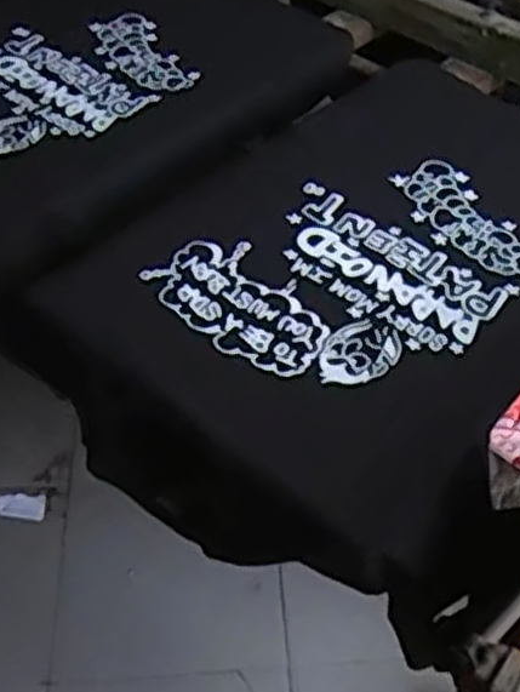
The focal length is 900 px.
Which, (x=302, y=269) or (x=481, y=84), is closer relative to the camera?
(x=302, y=269)

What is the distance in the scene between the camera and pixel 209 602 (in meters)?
1.618

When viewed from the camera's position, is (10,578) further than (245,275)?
Yes

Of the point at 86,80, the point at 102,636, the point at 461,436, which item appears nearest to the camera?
the point at 461,436

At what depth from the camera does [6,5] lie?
134.7cm

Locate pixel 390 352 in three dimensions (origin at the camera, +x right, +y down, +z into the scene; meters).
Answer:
(0.115, 0.005, 0.781)

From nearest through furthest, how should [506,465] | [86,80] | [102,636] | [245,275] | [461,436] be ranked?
[461,436]
[245,275]
[86,80]
[506,465]
[102,636]

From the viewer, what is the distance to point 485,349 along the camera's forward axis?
0.785m

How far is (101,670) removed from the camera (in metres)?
1.616

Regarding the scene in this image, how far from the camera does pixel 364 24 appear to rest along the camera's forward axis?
3.980ft

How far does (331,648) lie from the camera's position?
1523mm

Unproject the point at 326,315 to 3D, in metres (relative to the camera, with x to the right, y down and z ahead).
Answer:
(0.061, -0.028, 0.811)

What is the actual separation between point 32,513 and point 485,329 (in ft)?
3.913

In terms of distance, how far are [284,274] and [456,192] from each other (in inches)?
8.82

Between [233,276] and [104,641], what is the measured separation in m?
1.029

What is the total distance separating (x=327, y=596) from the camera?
1.566m

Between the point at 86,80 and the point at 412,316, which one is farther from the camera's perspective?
the point at 86,80

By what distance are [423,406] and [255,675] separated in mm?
954

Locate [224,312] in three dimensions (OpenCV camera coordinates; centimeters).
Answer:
(-3.1, -3.1, 81.4)

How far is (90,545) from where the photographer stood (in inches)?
67.16

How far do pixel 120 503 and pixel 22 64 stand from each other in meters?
0.884

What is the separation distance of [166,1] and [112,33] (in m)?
0.365

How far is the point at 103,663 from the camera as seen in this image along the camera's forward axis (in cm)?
162.2
